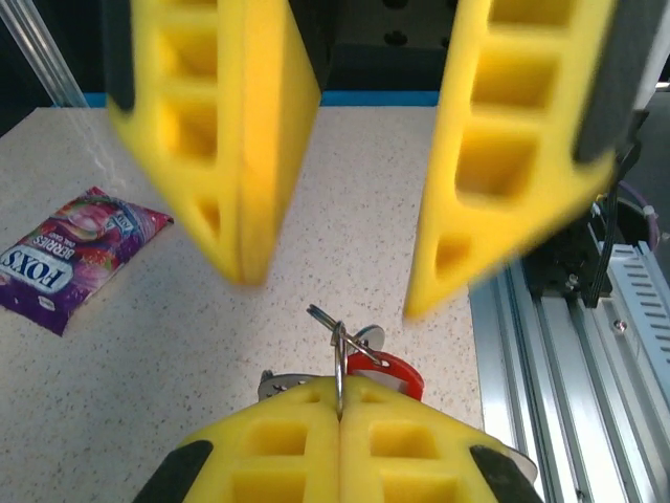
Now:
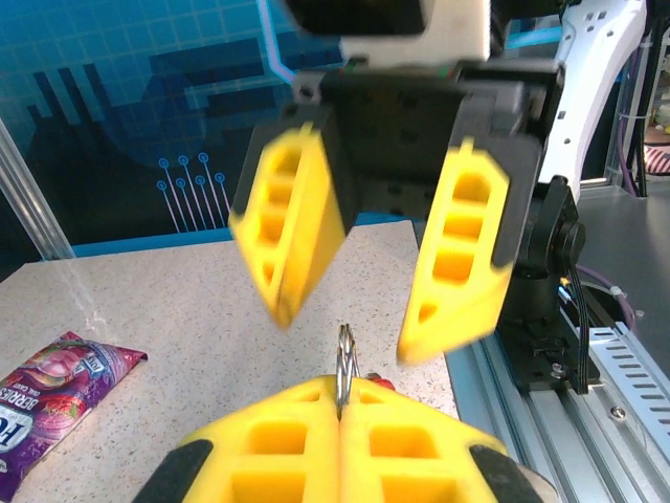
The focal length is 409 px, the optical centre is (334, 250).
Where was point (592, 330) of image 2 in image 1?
[614, 246]
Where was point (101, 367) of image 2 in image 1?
[130, 226]
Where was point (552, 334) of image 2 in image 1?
[574, 246]
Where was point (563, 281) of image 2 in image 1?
[598, 196]
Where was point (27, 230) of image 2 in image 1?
[35, 68]
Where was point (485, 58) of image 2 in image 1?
out of view
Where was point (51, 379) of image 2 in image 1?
[84, 233]
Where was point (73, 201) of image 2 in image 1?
[82, 42]
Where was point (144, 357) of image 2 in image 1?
[171, 221]
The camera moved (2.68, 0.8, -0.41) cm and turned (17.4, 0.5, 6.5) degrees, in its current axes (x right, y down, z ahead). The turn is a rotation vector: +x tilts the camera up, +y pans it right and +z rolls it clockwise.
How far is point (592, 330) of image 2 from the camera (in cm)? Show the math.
In image 1: (614, 246)
Lens distortion: small
Corrected for the turn = (614, 246) rotated by (-17.4, -0.5, -6.5) degrees = (623, 340)
Disparity in x = 623 - 592 = 31 px
Pixels from centre = 623 - 334 = 289 px
Depth = (focal length * move right - pixels from centre * move ahead) / disparity = (409 * 2.68 - 289 * (-0.41)) / 31 = (1096.12 - (-118.49)) / 31 = 1214.61 / 31 = 39.2 cm
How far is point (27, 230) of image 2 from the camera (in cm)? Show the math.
In image 1: (35, 68)
Lens distortion: small
Corrected for the turn = (35, 68) rotated by (-17.4, -0.5, -6.5) degrees = (40, 234)
Disparity in x = 40 - 27 = 13 px
Pixels from centre = 40 - 334 = -294 px
Depth = (focal length * move right - pixels from centre * move ahead) / disparity = (409 * 2.68 - (-294) * (-0.41)) / 13 = (1096.12 - 120.54) / 13 = 975.58 / 13 = 75.0 cm
